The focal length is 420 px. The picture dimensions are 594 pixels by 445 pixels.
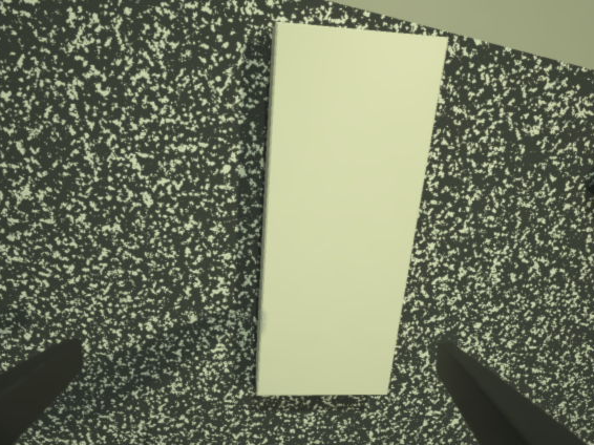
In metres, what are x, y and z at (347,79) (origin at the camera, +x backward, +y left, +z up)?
(-0.175, -0.021, 0.058)

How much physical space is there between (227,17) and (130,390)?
0.673 ft

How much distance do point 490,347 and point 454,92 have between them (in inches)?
6.03

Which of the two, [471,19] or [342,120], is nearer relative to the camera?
[342,120]

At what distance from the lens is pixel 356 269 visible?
0.200m

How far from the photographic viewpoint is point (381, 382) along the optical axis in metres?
0.221

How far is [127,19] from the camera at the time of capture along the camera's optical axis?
0.185 meters

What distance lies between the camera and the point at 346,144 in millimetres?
183

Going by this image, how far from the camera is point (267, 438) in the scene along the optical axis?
0.846ft

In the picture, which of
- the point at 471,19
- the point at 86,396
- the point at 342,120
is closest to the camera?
the point at 342,120

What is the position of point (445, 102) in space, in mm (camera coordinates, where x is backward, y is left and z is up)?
(-211, -73, 59)

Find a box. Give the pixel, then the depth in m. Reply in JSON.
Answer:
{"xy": [341, 203], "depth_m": 0.190}

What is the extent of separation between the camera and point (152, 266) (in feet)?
0.714

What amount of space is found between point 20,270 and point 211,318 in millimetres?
100

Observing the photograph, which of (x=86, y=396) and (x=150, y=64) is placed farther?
(x=86, y=396)

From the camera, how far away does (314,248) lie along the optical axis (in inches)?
7.67

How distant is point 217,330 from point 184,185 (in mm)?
83

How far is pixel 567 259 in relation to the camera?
244 millimetres
